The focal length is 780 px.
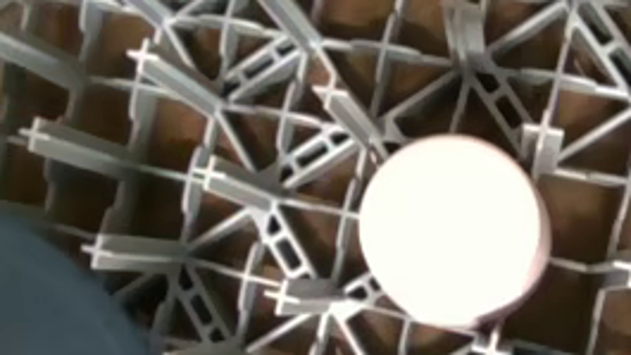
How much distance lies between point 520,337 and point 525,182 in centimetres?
11.3

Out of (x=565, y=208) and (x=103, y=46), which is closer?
(x=565, y=208)

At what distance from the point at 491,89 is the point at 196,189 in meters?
0.14

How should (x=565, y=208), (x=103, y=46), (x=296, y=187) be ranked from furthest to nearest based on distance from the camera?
(x=103, y=46) → (x=296, y=187) → (x=565, y=208)

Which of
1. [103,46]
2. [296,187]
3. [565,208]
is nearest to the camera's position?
[565,208]

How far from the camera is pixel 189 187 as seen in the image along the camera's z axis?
14.14 inches

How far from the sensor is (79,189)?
0.39 metres

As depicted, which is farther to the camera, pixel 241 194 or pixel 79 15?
pixel 79 15

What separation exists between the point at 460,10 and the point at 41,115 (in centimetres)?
23.4

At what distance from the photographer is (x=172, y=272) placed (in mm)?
362

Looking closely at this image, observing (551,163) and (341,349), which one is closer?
(551,163)

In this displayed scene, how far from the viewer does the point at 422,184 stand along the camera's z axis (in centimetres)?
24.9

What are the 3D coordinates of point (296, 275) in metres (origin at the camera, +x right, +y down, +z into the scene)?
(-0.009, 0.045, 0.349)

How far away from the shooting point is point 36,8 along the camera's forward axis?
403mm

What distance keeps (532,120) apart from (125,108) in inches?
7.72

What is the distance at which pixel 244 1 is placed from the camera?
378mm

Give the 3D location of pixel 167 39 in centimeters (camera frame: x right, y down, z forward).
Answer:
(-7.1, -6.6, 38.4)

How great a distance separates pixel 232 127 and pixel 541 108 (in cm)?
14.0

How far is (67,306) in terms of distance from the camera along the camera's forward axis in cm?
30.0

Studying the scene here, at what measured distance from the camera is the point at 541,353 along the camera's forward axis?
30.2 cm

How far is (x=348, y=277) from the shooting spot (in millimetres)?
351

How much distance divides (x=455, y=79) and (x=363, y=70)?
0.141 ft

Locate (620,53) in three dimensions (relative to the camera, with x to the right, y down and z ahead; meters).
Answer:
(0.129, -0.052, 0.332)
